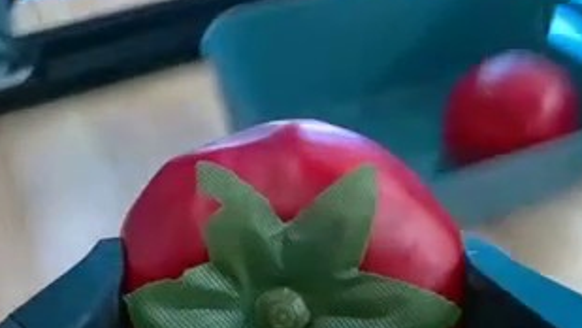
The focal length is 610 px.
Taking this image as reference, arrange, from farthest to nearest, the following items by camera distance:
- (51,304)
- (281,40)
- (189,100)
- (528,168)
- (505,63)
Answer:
1. (189,100)
2. (281,40)
3. (505,63)
4. (528,168)
5. (51,304)

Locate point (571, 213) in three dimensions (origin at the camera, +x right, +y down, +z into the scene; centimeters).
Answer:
(14.5, 2.6, 32.7)

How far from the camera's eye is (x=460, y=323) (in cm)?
9.4

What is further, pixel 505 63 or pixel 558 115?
pixel 505 63

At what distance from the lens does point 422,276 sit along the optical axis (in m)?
0.091

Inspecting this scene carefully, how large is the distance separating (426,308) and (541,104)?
0.245 m

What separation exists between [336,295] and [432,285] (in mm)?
15

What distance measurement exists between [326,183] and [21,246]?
26.5cm

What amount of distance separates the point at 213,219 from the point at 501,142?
250 mm

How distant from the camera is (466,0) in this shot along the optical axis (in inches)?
15.37

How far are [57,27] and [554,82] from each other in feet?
1.123

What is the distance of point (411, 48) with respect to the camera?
15.69 inches

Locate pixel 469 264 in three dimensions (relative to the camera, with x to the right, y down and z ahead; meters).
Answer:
(0.028, 0.016, 0.098)

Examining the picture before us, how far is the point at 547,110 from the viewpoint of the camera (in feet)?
0.999

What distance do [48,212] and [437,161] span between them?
219 millimetres

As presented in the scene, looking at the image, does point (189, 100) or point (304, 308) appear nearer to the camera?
point (304, 308)

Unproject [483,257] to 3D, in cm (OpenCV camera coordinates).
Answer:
(3.1, 1.5, 10.0)

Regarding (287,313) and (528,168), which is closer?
(287,313)

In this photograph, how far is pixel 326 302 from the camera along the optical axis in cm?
8.7

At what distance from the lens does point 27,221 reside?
0.323 meters

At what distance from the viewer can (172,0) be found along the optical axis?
0.478 m

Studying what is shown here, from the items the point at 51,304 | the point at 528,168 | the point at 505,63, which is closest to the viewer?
the point at 51,304

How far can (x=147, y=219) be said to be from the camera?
0.095m
